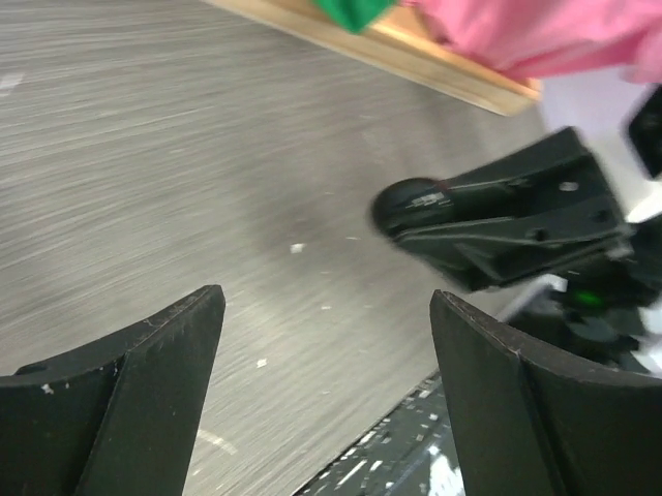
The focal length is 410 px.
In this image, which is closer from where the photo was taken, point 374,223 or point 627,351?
point 374,223

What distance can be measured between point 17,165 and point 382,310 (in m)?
0.326

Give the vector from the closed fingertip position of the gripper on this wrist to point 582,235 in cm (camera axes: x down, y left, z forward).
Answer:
(-2.5, -13.9, 6.8)

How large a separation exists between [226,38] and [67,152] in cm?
17.1

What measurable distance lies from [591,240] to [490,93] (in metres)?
0.365

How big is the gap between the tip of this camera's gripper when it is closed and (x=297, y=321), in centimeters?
22.2

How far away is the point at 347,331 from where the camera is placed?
0.393m

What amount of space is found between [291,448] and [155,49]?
0.352 m

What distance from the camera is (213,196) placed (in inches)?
13.26

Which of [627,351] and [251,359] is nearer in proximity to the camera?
[251,359]

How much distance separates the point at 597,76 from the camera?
2.043ft

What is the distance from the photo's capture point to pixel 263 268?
1.159 feet

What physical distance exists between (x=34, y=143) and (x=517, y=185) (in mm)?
319

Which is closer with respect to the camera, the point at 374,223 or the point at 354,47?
the point at 374,223

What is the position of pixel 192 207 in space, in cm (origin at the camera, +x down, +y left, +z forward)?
(-3.4, 11.2, 32.6)

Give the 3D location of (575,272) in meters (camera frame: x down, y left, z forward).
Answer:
(0.017, -0.187, 0.307)

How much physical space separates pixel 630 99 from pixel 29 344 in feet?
2.586

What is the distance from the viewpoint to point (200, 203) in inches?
13.00

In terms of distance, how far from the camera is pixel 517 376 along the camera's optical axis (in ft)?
0.265

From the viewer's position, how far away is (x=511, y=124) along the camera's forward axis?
23.63 inches

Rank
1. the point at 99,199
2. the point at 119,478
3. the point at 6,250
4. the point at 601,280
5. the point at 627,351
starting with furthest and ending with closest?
the point at 627,351
the point at 601,280
the point at 99,199
the point at 6,250
the point at 119,478

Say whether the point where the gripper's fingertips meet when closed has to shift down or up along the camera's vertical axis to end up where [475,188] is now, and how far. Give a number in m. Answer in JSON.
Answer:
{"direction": "up", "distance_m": 0.054}

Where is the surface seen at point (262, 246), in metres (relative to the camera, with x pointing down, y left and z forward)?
(-0.003, 0.060, 0.355)

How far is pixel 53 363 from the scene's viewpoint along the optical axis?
3.02 inches

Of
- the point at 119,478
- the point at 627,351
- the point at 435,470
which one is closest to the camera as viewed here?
the point at 119,478

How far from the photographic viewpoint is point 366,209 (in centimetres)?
42.6

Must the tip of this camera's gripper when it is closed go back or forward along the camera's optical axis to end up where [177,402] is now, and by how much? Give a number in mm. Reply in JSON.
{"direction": "back", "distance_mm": 44}
